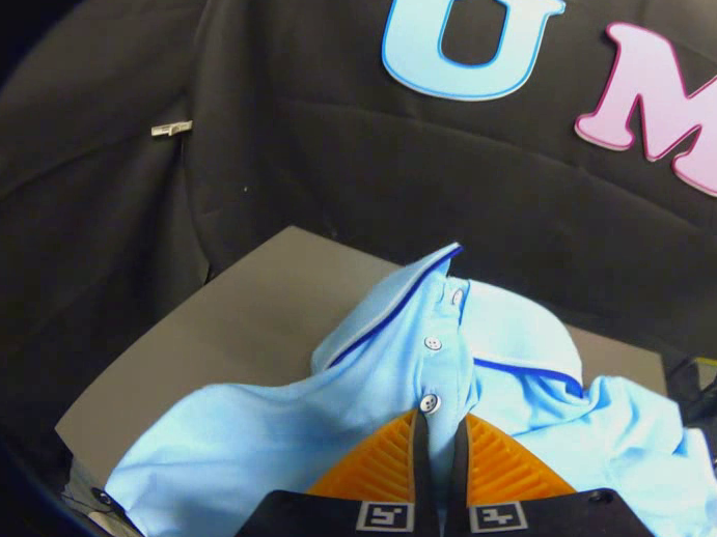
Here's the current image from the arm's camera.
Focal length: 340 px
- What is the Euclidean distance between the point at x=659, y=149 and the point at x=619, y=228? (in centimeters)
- Roughly 21.6 centimeters.
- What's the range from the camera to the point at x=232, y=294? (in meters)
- It's 0.286 meters away.
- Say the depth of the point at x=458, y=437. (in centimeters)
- Approximately 11.2 centimeters.
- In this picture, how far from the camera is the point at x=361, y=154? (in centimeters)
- Close to 71.0 centimeters.
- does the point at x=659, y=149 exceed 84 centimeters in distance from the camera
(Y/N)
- N
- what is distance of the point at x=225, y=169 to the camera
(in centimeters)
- 85.5 centimeters or so.
